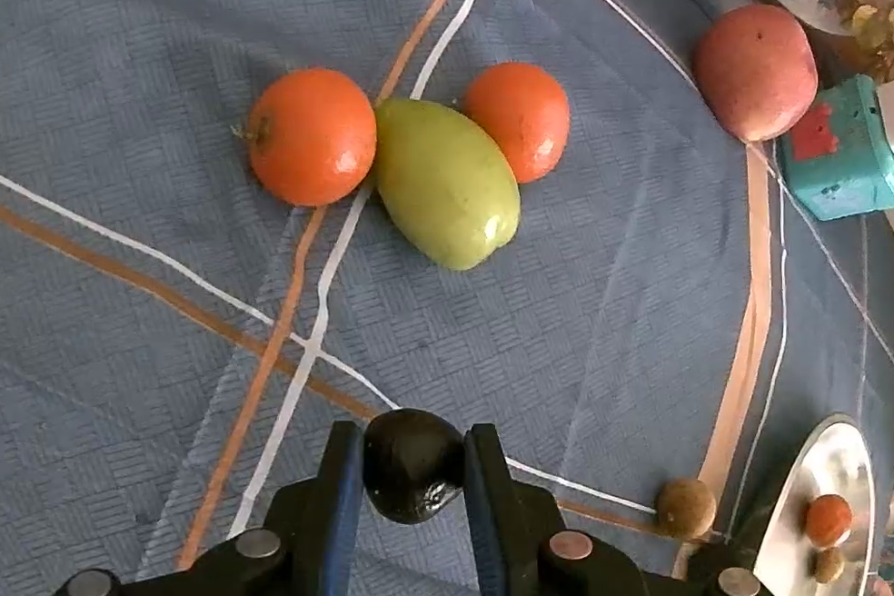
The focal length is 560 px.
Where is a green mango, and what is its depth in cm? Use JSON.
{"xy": [444, 182], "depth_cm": 14.7}
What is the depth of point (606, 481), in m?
0.194
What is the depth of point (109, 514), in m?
0.119
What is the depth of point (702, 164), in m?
0.252
